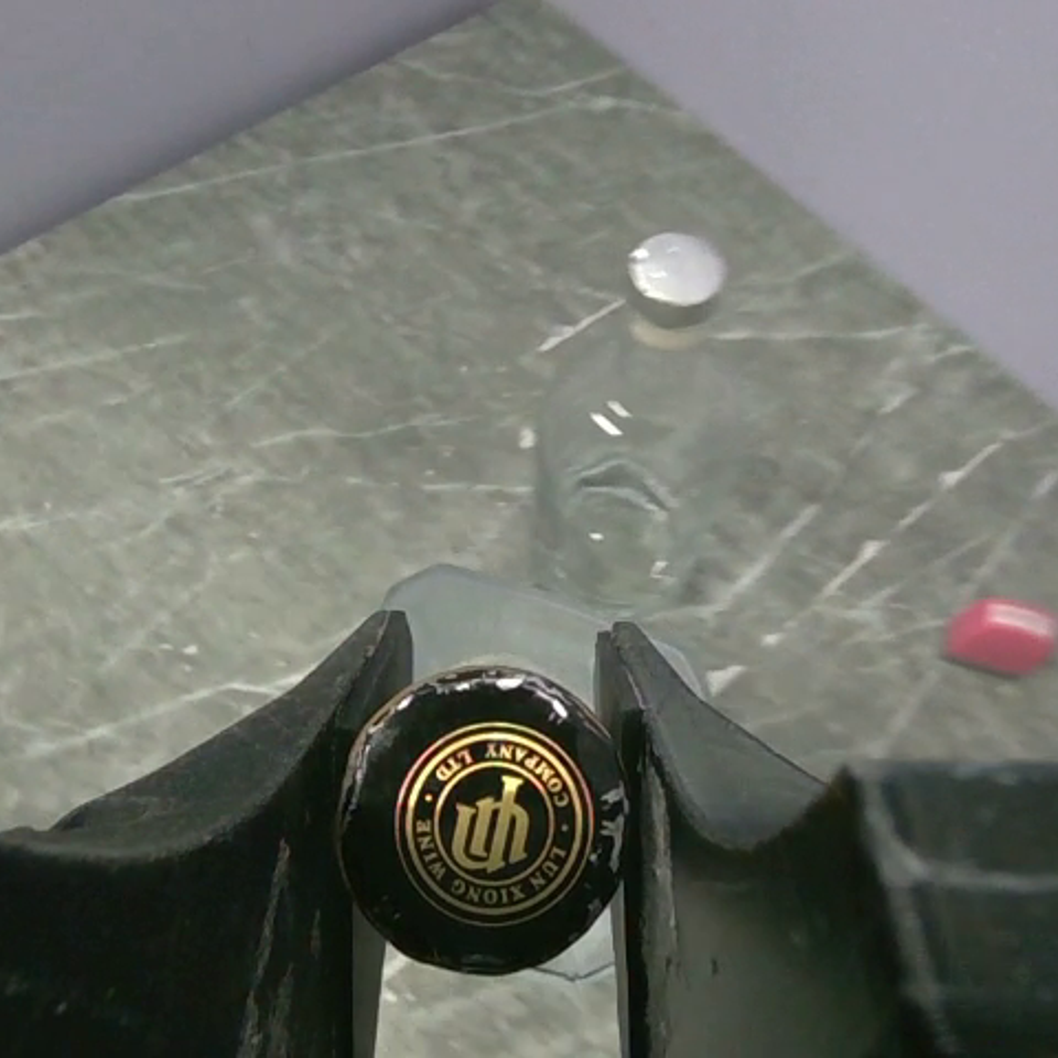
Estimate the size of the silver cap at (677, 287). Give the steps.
Physical size ≈ 3.3 cm
Edge pixels: (677, 234), (677, 327)
Size in the image = 327 - 234 = 93 px
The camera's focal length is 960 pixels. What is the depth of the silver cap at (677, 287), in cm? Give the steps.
Depth = focal length × physical size / size in the image = 960 × 3.3 / 93 = 34.1 cm
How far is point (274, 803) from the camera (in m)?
0.078
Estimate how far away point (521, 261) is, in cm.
63.0
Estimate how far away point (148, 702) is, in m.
0.491
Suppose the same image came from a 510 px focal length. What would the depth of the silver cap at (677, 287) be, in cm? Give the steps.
Depth = focal length × physical size / size in the image = 510 × 3.3 / 93 = 18.1 cm
